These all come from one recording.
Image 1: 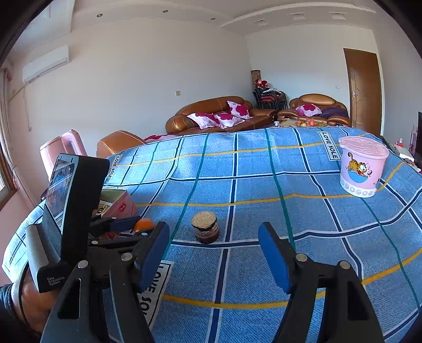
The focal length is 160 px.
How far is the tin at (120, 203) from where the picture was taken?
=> Approx. 24.0 centimeters.
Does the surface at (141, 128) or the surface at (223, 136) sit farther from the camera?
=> The surface at (141, 128).
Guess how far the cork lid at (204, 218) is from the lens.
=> Approx. 19.6 centimeters.
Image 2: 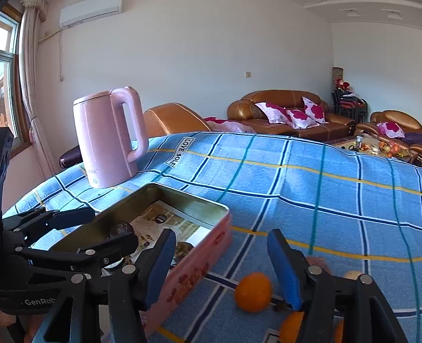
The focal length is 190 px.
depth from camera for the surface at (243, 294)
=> Approx. 13.1 centimeters.
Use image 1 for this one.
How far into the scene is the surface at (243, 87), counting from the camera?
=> Approx. 352.6 centimeters.
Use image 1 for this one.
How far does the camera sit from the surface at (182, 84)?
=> Approx. 249.5 centimeters.
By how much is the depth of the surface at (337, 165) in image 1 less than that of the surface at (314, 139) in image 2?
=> 181.7 centimeters.
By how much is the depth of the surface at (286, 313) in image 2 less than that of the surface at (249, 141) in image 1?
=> 25.1 centimeters.
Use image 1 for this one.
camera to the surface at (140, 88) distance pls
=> Approx. 203.8 centimeters.
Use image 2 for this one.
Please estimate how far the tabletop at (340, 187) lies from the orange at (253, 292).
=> Approx. 24.1 centimeters.
